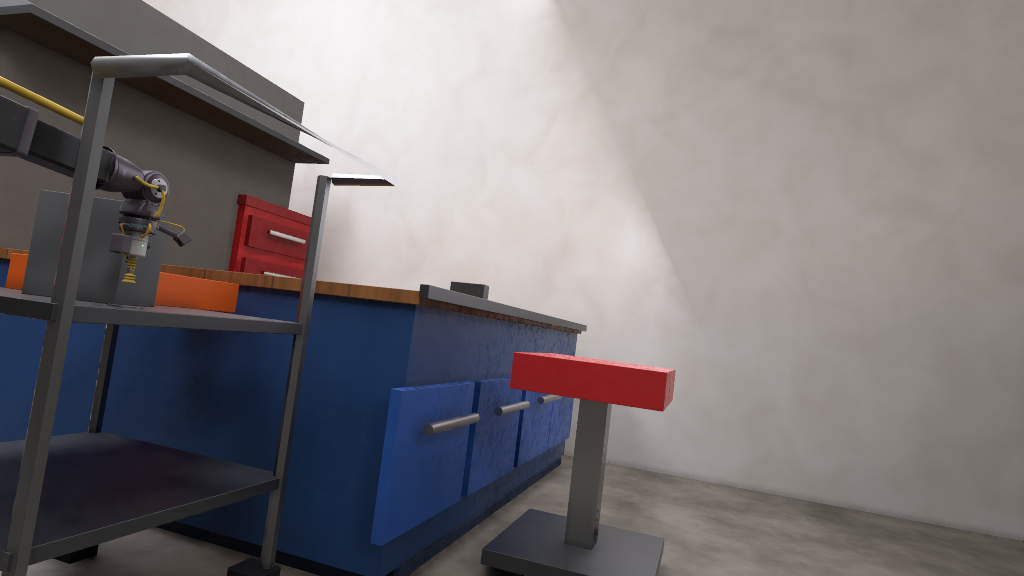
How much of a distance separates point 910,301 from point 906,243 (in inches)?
13.86

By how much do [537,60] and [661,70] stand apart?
933mm

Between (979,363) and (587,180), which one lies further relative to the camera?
(587,180)

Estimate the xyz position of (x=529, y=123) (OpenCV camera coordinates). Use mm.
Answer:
(131, -1235, 4436)

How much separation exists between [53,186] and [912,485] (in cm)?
494.8

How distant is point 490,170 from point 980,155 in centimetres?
310.5

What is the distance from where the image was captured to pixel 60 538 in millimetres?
1013

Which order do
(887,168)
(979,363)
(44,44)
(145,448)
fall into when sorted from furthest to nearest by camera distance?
(887,168)
(979,363)
(44,44)
(145,448)

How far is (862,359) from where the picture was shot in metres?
3.579

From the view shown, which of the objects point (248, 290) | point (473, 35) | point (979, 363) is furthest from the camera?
point (473, 35)

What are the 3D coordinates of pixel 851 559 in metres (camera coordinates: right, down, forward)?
(1.470, 1.175, 2.559)

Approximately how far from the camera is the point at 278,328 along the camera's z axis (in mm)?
1472

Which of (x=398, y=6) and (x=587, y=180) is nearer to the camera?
(x=587, y=180)

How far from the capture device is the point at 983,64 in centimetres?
355.1

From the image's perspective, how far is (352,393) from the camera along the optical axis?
175.3cm

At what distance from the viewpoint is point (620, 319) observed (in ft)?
13.328

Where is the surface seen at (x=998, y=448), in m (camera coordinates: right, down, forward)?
(2.734, 0.902, 3.321)

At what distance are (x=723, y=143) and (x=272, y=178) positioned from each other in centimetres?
325.0

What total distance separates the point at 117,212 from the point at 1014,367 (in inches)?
168.08

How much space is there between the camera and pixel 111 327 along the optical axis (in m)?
1.772

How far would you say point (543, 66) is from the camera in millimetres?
4452

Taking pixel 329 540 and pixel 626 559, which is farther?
pixel 626 559

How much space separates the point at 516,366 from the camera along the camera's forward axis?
1.967 metres
